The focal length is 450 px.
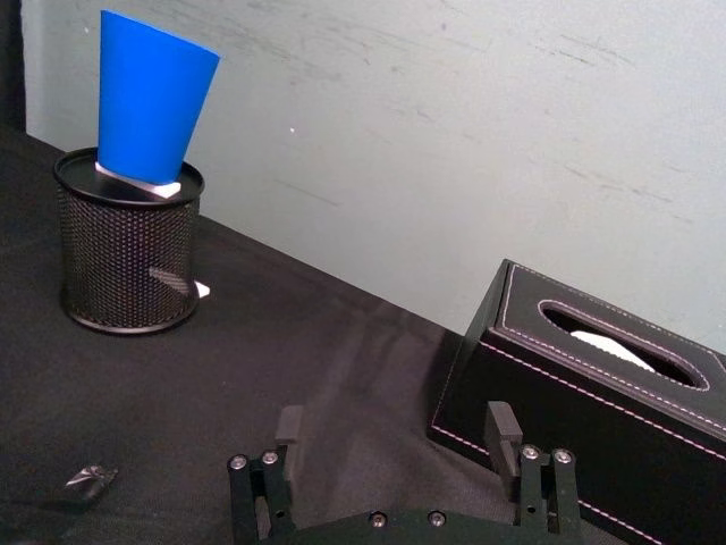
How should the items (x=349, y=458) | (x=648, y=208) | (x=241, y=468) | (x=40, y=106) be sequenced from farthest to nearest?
(x=40, y=106) > (x=648, y=208) > (x=349, y=458) > (x=241, y=468)

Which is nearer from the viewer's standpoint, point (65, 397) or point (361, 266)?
point (65, 397)

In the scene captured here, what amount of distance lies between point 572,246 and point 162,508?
62.0cm

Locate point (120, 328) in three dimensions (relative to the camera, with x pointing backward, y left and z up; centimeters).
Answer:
(-28.9, 15.7, -3.6)

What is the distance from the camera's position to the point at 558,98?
1.929 ft

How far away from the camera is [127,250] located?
0.261m

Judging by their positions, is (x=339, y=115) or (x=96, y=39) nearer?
(x=339, y=115)

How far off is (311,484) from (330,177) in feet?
1.825

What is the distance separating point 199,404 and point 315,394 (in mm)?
75

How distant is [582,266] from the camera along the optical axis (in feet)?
2.170

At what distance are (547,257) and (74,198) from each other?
61.1 cm

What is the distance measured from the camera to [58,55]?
80.3cm

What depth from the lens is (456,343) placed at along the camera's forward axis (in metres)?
0.407

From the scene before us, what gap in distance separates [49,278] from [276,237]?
1.638 feet

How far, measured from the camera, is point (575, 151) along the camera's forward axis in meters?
0.606

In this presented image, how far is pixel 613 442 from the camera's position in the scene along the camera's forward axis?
0.840 feet

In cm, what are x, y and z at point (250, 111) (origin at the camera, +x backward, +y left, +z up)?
(-72.8, 18.3, 26.4)

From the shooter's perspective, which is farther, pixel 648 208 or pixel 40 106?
pixel 40 106

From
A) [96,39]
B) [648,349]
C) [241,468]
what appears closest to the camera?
[241,468]

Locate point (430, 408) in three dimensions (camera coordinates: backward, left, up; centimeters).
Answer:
(-32.5, -5.0, -9.8)

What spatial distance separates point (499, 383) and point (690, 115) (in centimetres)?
50.8

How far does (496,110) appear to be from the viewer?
0.616 m

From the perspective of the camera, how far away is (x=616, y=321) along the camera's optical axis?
32.8cm
